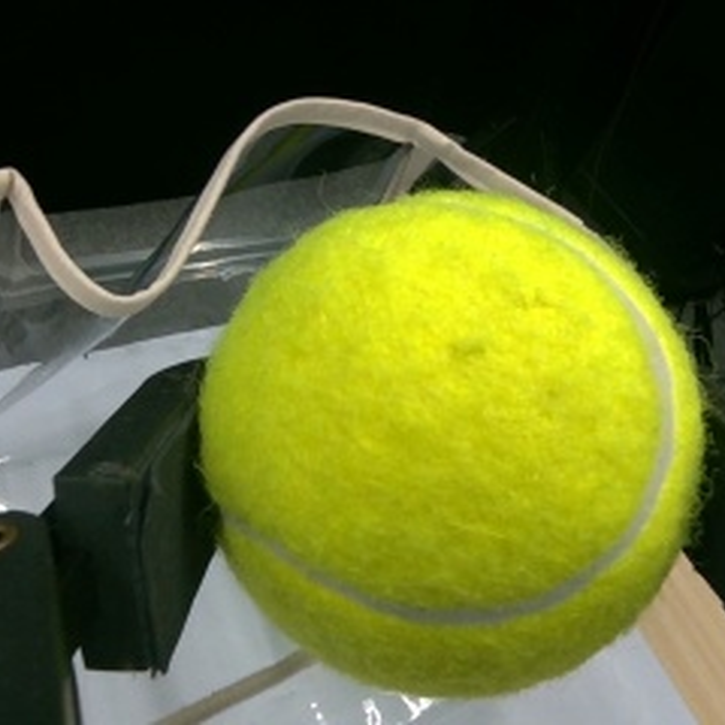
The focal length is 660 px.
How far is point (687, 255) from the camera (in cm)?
152.6
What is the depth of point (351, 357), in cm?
7.2
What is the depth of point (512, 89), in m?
1.368
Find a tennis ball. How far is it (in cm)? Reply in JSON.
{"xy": [451, 406], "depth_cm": 6.9}
